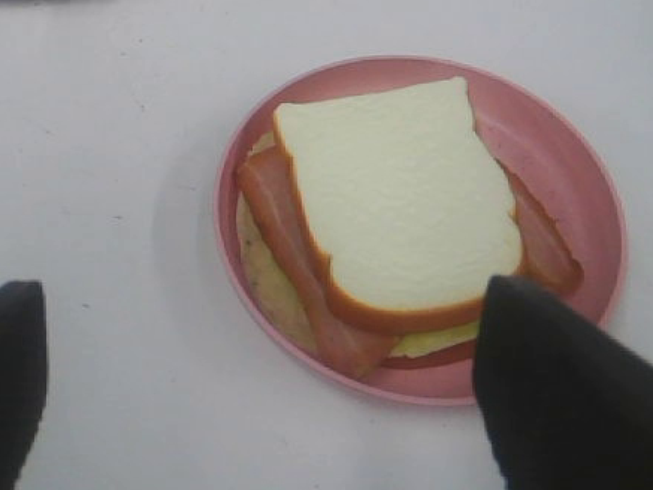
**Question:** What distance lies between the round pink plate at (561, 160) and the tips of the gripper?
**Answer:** 34.3 cm

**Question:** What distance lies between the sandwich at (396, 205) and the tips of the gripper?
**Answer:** 25.0 cm

